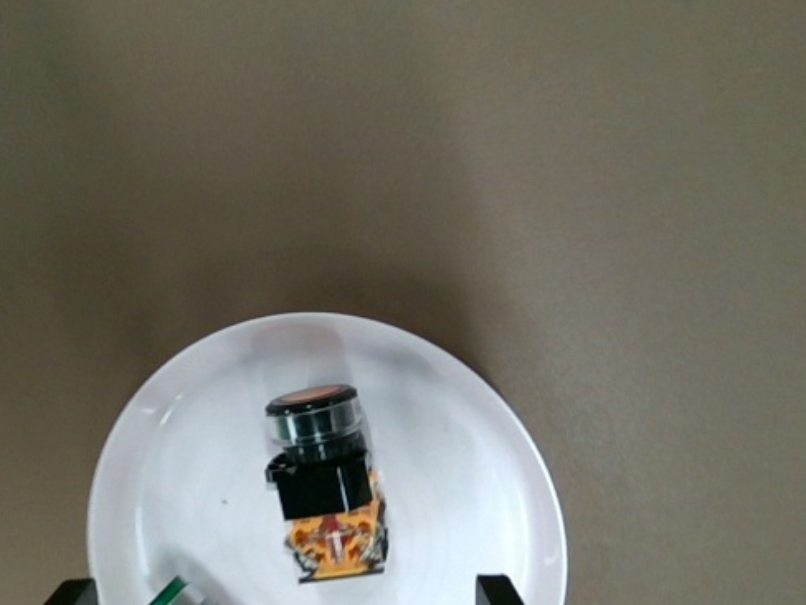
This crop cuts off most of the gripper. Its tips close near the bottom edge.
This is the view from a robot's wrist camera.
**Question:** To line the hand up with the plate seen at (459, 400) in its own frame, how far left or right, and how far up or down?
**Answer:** Move the gripper 2.4in right and 1.3in up.

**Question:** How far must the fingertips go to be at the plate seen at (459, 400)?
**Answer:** Around 4.1in, I'd say.

